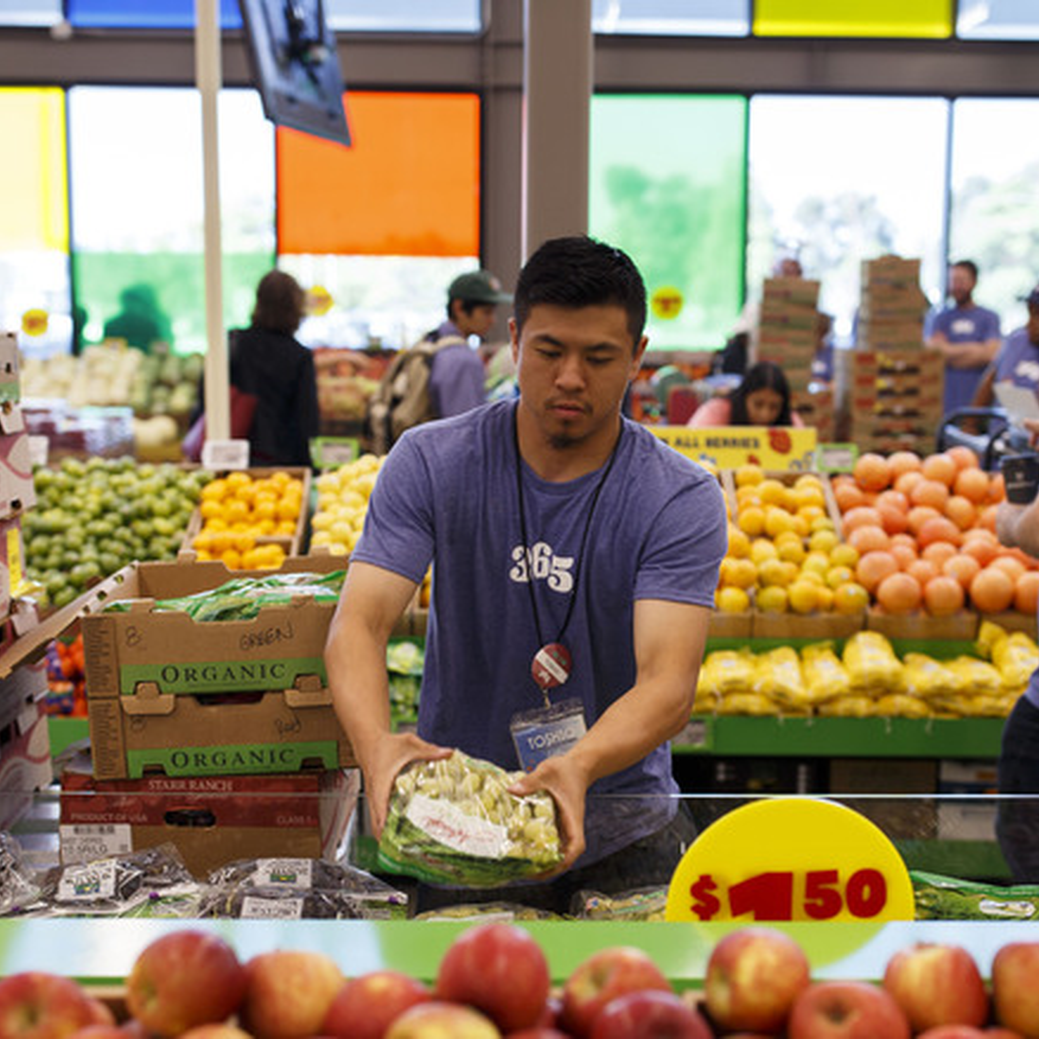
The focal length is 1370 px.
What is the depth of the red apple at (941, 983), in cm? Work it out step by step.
Endpoints: (882, 985), (985, 985)
Real size ~ 9.3 cm
Size in the image = 985 - 882 = 103 px
Depth = focal length * real size / size in the image = 1370 * 9.3 / 103 = 123.7 cm
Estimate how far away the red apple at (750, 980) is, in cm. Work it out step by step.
Endpoints: (760, 926), (761, 1033)
Real size ~ 9.6 cm
Size in the image = sqrt((761 - 760)**2 + (1033 - 926)**2) = 107 px
Depth = focal length * real size / size in the image = 1370 * 9.6 / 107 = 122.9 cm
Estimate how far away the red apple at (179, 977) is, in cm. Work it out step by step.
Endpoints: (126, 983), (248, 983)
Real size ~ 10.7 cm
Size in the image = 248 - 126 = 122 px
Depth = focal length * real size / size in the image = 1370 * 10.7 / 122 = 120.2 cm
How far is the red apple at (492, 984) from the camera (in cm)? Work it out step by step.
Endpoints: (435, 982), (551, 982)
Real size ~ 9.9 cm
Size in the image = 551 - 435 = 116 px
Depth = focal length * real size / size in the image = 1370 * 9.9 / 116 = 116.9 cm
